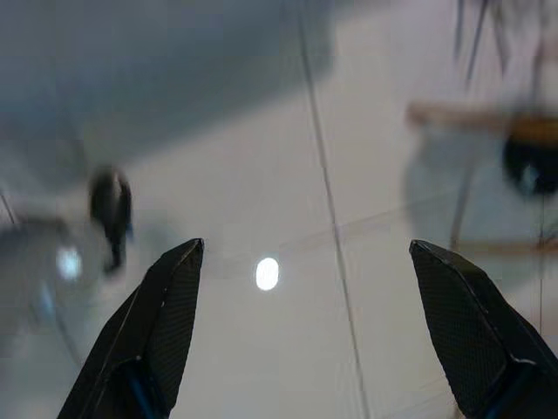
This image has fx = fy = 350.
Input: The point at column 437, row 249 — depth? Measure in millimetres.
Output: 103
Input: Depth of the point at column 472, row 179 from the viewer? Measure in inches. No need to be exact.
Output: 32
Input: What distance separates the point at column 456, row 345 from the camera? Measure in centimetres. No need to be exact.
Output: 9
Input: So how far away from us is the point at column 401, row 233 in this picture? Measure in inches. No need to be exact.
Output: 32
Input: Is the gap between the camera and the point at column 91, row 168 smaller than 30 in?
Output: Yes
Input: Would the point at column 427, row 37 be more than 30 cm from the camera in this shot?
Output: Yes
